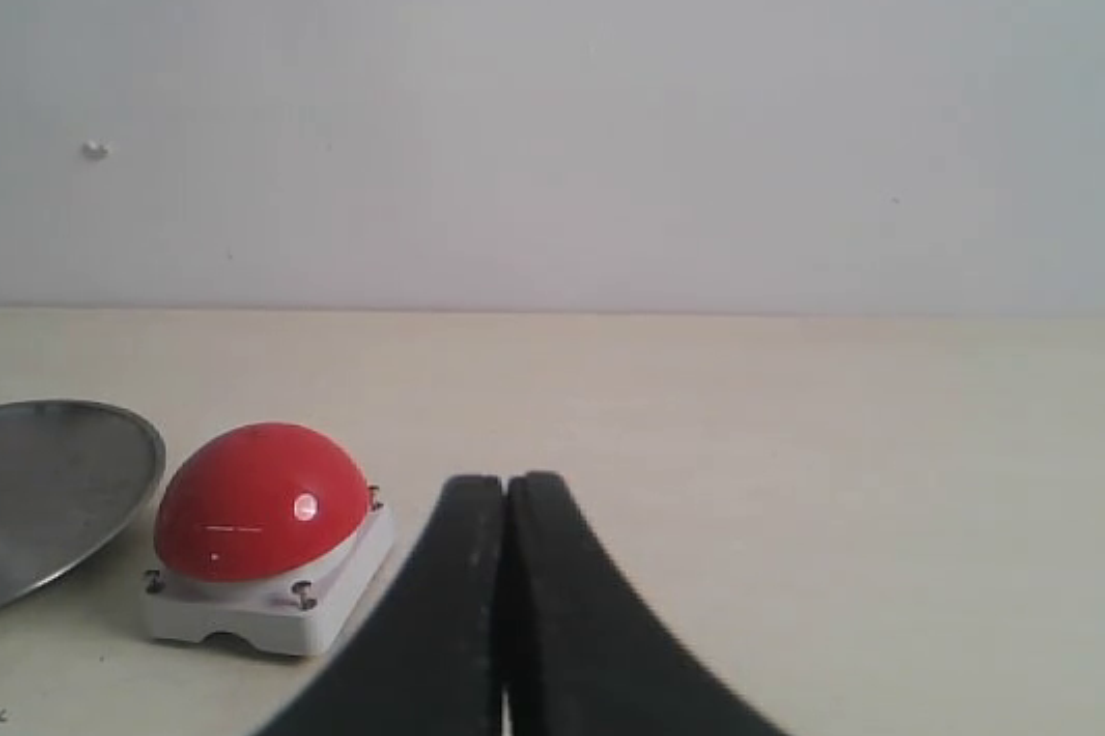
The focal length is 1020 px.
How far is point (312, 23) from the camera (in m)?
0.673
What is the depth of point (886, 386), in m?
0.596
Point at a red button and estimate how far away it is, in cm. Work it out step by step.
Position in the image: (262, 508)
Endpoints: (154, 522), (389, 553)
Apparent size = sqrt((389 - 154)^2 + (553 - 522)^2) = 237 px
Real size ≈ 10.2 cm
Depth = focal length * real size / apparent size = 1020 * 10.2 / 237 = 43.9 cm
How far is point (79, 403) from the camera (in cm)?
59.8
